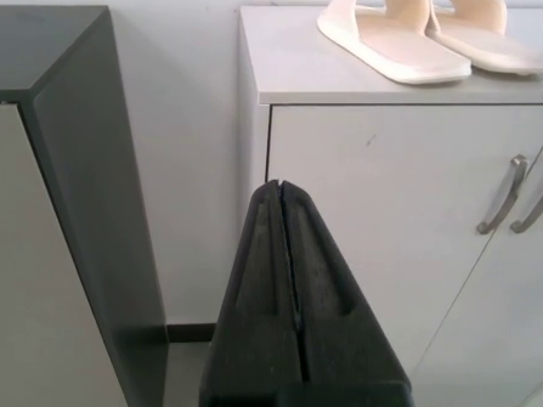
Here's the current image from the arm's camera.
Q1. Please tell me the depth of the dark baseboard strip located at column 186, row 333 as seen from the camera. Roughly is fine. Use a full sentence.
A1. The camera sees the dark baseboard strip located at column 186, row 333 at a depth of 40 inches.

Q2. Distance from camera: which is greater, pixel column 401, row 137 or pixel column 224, row 242? Use a full sentence.
A2. Comparing pixel column 401, row 137 with pixel column 224, row 242, the object at greater depth is pixel column 224, row 242.

Q3. Could you estimate how far pixel column 505, row 214 is from the camera? Roughly is fine. Use a full sentence.
A3. Looking through the camera, pixel column 505, row 214 is about 17 inches away.

